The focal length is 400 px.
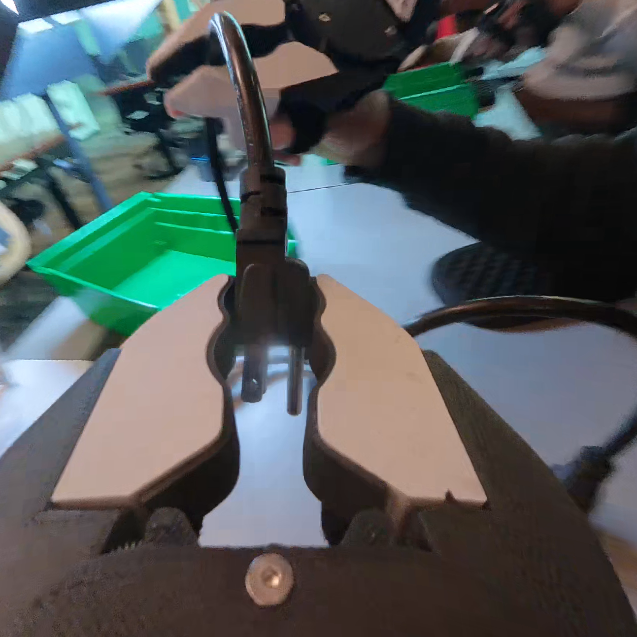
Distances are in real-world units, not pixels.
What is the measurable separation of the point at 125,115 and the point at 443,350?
12.508ft

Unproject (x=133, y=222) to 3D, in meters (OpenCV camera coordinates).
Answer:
(-0.298, -0.153, 0.595)

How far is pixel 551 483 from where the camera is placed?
72 mm

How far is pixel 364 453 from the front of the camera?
72mm

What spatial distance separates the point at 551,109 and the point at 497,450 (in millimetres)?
1073

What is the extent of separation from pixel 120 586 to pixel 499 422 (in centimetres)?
6.9

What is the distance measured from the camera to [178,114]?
195 mm

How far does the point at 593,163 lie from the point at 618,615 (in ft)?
1.236

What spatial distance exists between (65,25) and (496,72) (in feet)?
3.094

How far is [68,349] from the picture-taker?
0.505 meters

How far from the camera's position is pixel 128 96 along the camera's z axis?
309.2 centimetres

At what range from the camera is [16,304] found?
210.0cm

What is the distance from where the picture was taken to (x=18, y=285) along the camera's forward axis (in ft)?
7.289

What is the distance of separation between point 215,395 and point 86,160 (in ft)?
2.583

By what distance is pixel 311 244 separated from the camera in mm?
593

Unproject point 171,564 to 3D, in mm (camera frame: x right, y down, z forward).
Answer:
(-19, 32, 50)

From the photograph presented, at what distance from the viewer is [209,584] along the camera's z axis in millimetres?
49

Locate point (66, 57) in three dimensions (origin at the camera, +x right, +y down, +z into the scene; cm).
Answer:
(-40.9, -42.1, 58.4)
